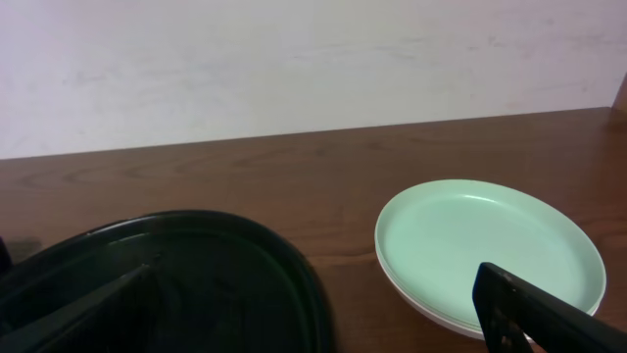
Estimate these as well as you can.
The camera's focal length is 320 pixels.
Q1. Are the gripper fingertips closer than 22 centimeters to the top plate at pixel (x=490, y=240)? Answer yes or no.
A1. no

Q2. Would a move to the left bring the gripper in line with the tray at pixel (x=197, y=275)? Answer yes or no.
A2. yes

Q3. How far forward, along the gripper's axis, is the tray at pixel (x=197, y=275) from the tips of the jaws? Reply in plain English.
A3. Along where the gripper points, the separation between its tips and the tray at pixel (x=197, y=275) is 7.1 inches.

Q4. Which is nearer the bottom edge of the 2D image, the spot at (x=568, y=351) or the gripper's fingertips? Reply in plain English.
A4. The spot at (x=568, y=351) is closer to the bottom edge than the gripper's fingertips.

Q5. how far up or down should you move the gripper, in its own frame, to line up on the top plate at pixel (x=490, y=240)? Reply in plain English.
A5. The up/down offset of the top plate at pixel (x=490, y=240) from the tool axis, in the gripper's frame, is 4.8 inches down.

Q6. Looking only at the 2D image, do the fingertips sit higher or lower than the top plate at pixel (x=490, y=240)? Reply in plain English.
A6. In the 2D image, the fingertips appear lower than the top plate at pixel (x=490, y=240).

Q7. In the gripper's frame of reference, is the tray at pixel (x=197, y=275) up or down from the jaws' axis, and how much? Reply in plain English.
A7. The TCP, moving up or down in the tool frame to center on the tray at pixel (x=197, y=275), needs to go 6.2 inches down.

